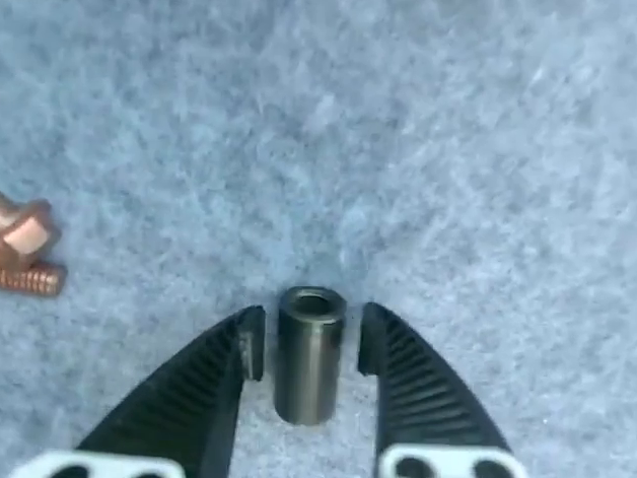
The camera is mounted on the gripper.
Input: what depth is the dark sleeve @ x=309, y=365 at
Measure in millimeters. Roughly is fine.
Output: 109
Input: What is the distance between the camera and the point at x=347, y=294? Measure in millimeters. Roughly is fine.
Output: 121
Input: If I drew a straight line from the dark sleeve @ x=309, y=365 to the point at x=347, y=294, how long would it be? Measure in millimeters. Roughly is fine.
Output: 22
